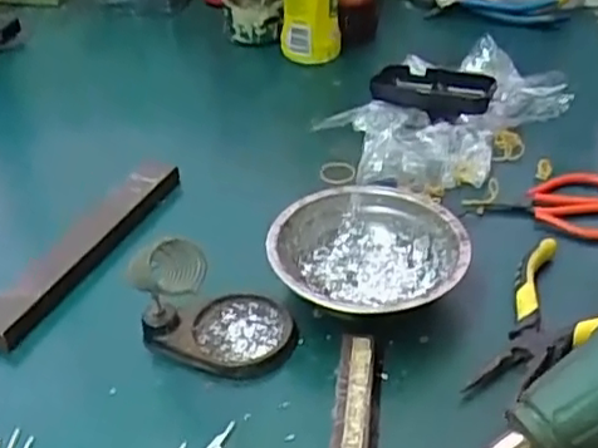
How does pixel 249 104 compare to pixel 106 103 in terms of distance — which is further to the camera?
pixel 106 103

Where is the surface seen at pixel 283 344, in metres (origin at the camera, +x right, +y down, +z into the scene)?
(-0.010, 0.074, 0.443)

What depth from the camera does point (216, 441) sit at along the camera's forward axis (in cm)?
39.1

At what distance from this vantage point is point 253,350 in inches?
17.25

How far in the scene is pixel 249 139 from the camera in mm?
722

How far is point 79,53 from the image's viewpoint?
80.4cm

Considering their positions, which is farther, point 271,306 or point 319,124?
point 319,124

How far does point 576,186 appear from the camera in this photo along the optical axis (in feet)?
1.76

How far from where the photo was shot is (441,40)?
0.68 metres

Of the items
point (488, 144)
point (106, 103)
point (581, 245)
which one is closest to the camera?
point (581, 245)

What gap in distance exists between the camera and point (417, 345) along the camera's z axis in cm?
44.4

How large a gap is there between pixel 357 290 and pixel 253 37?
35.6 cm

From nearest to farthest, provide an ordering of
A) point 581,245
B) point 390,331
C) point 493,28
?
1. point 390,331
2. point 581,245
3. point 493,28

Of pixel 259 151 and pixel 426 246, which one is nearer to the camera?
pixel 426 246

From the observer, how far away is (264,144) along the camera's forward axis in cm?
71.7

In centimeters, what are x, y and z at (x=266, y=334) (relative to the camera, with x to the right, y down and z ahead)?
(-2.0, 6.9, 44.9)

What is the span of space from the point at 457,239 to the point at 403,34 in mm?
302

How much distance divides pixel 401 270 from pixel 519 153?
170 mm

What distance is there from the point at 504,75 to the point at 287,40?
0.21 metres

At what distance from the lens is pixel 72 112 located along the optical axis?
2.719 ft

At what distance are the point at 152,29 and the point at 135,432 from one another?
501 millimetres

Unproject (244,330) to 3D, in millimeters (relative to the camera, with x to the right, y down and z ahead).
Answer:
(-34, 67, 450)

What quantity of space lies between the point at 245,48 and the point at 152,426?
1.412 feet
